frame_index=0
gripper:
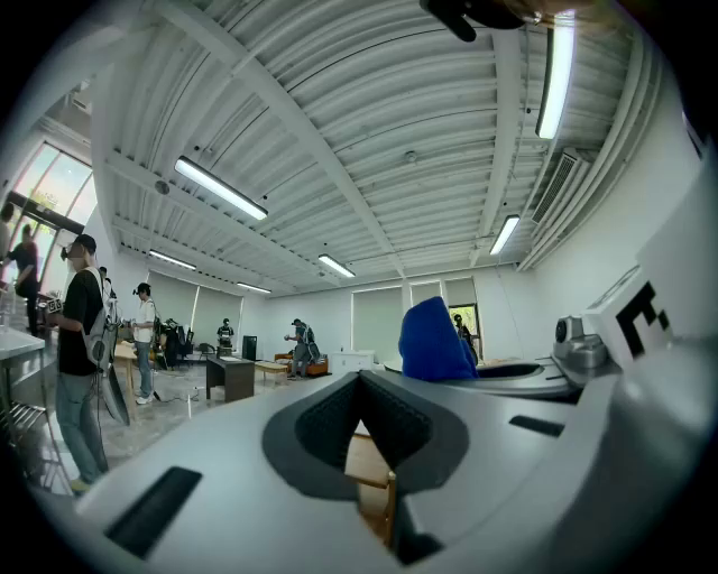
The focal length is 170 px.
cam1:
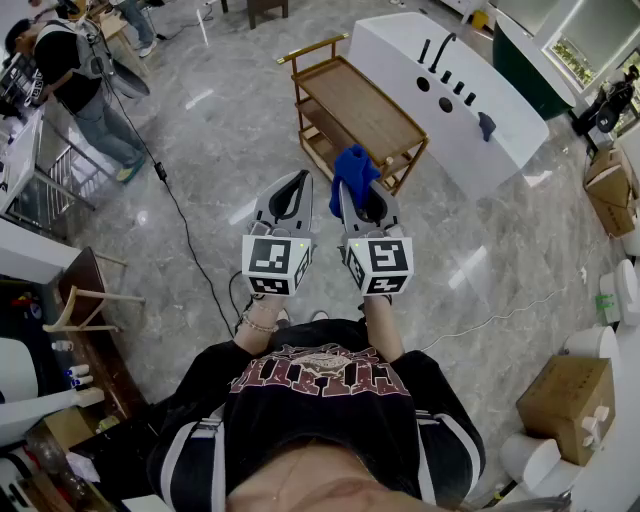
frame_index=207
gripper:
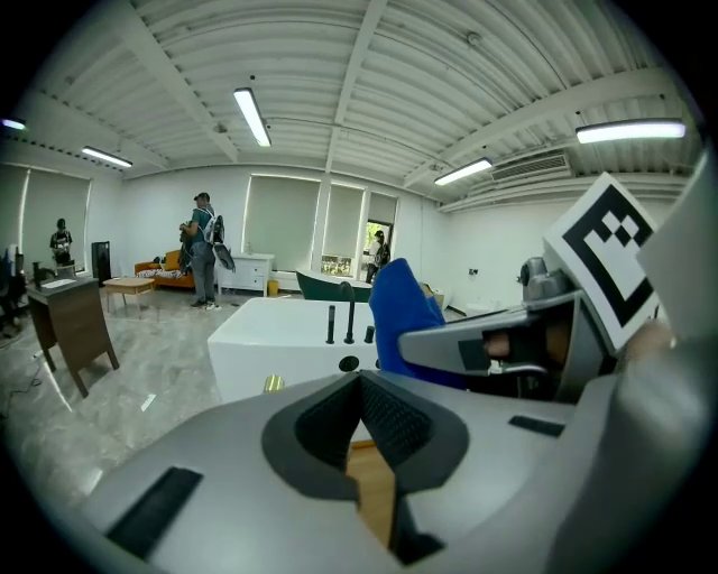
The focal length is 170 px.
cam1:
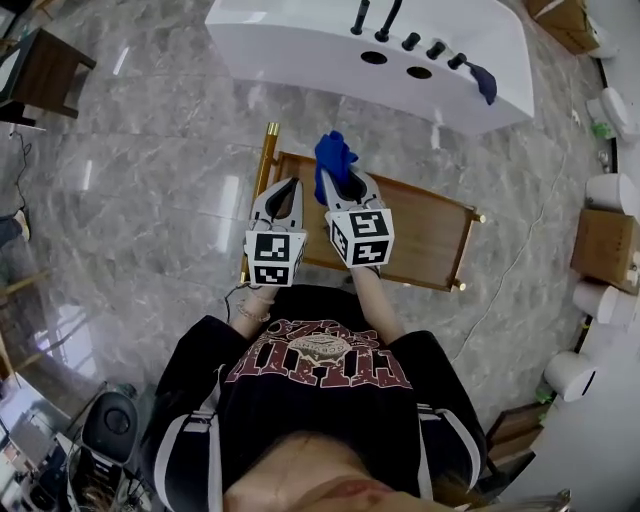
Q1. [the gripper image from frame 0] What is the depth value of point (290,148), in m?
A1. Roughly 1.38 meters

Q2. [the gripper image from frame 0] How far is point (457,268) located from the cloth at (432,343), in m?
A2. Roughly 4.50 meters

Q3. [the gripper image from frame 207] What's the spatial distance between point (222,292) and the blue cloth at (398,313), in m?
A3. Roughly 3.88 meters

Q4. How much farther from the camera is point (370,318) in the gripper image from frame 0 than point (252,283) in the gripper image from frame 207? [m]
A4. 1.81 meters

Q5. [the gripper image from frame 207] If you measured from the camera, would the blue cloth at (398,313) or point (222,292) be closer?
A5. The blue cloth at (398,313)

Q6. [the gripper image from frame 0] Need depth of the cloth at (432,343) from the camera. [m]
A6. Roughly 0.13 meters

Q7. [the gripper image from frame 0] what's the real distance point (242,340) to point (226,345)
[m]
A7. Roughly 1.00 meters

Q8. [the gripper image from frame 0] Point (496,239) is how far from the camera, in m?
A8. Roughly 2.33 meters

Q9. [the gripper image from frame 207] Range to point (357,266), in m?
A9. Roughly 4.04 meters

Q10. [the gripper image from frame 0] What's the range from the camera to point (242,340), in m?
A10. Roughly 5.13 meters

